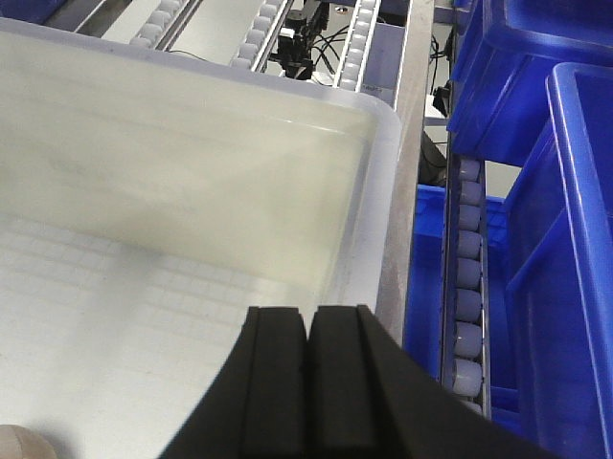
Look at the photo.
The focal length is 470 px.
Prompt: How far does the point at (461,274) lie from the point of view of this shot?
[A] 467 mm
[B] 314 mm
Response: [A] 467 mm

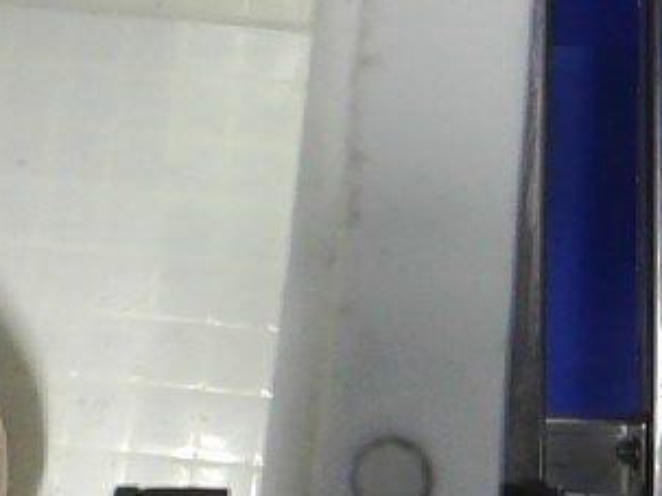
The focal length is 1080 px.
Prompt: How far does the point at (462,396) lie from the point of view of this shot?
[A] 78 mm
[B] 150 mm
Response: [A] 78 mm

